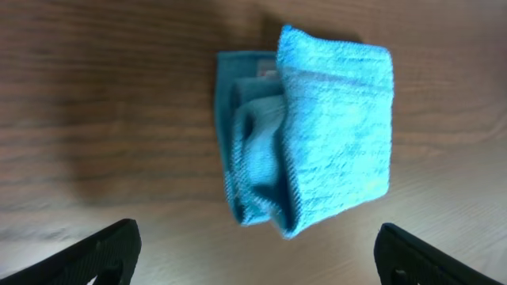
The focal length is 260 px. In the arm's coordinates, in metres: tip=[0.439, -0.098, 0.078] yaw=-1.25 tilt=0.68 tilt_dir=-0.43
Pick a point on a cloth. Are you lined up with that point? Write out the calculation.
Cloth: pixel (303, 117)
Spot straight below the gripper: (189, 195)
Gap right in the image ≈ 0.055 m
Gap up in the image ≈ 0.050 m
Image right, in the arm's axes = (cos(yaw), sin(yaw)) = (cos(-1.25), sin(-1.25)) = (0.315, -0.949)
Image up, in the arm's axes = (-sin(yaw), cos(yaw)) = (0.949, 0.315)
Move = gap right × image right + gap up × image up = 0.055 × (0.315, -0.949) + 0.050 × (0.949, 0.315) = (0.065, -0.036) m
New position = tip + move = (0.439, -0.098) + (0.065, -0.036) = (0.504, -0.134) m
Length of the move = √(0.065² + (-0.036)²) = 0.074 m
Lined up (within 0.02 m)? 0.074 ≥ 0.02, so no
